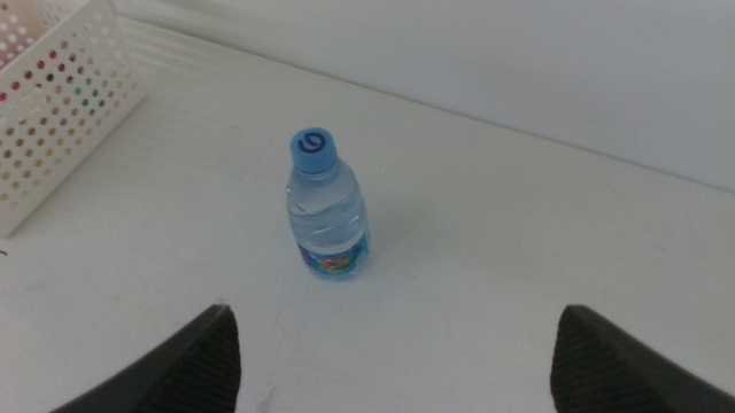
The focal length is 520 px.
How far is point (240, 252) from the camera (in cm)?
50.4
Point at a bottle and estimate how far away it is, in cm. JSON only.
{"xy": [325, 207], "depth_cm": 39.3}
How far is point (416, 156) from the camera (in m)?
0.564
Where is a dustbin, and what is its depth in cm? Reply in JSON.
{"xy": [57, 103], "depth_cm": 51.9}
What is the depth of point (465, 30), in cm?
51.1
